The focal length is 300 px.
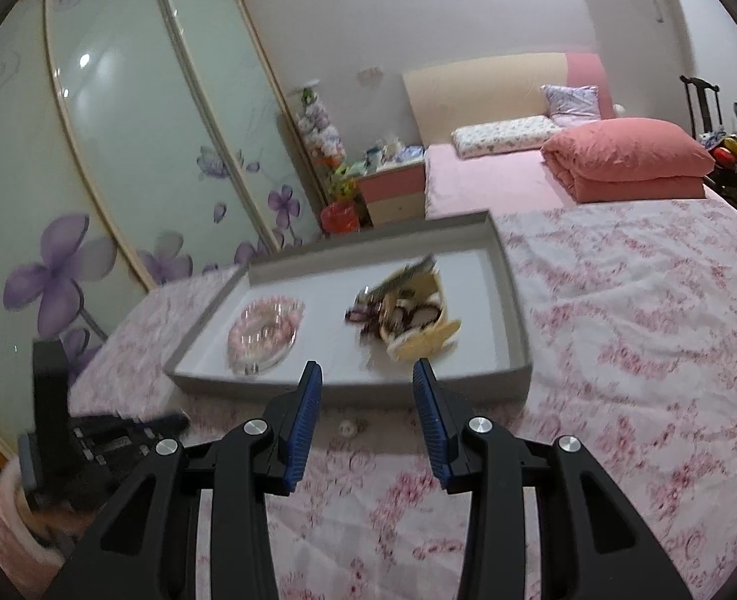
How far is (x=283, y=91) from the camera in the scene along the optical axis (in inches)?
72.58

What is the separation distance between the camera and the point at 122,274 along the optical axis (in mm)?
805

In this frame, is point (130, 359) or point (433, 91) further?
point (433, 91)

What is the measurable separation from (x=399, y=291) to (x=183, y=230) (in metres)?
1.25

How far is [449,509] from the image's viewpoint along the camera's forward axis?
0.425ft

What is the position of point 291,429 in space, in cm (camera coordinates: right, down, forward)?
(-2.2, 3.7, 8.0)

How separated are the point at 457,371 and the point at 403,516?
0.337 ft

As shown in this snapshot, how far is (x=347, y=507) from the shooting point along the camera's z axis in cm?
14.8

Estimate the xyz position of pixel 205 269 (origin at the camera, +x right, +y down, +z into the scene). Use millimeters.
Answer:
(-740, -135, 1243)

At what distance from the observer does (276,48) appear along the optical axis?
161.7cm

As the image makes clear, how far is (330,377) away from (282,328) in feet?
0.26

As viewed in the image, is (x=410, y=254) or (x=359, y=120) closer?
(x=410, y=254)

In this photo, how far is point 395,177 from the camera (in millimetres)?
1809

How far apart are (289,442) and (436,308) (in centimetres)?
19.6

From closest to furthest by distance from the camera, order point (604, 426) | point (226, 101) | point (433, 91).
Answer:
point (604, 426) < point (226, 101) < point (433, 91)

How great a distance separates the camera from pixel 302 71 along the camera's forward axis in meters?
1.73

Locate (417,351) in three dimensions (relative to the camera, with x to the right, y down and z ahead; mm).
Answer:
(35, 36, 212)

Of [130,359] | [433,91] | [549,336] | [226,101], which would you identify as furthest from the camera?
[433,91]

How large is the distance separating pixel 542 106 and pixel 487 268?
2.03m

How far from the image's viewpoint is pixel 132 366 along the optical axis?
360 millimetres

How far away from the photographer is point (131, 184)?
2.809ft

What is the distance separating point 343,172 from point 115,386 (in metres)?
1.96

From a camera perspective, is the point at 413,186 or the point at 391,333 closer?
the point at 391,333
